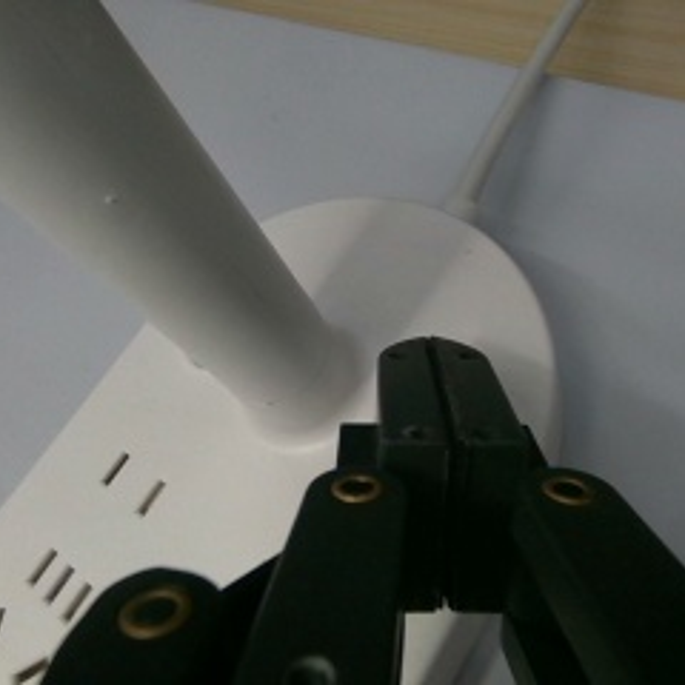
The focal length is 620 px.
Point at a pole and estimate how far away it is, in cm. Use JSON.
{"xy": [87, 186], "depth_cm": 6.6}
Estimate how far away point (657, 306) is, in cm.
14.6
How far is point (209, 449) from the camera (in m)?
0.129
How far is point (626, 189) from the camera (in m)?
0.163
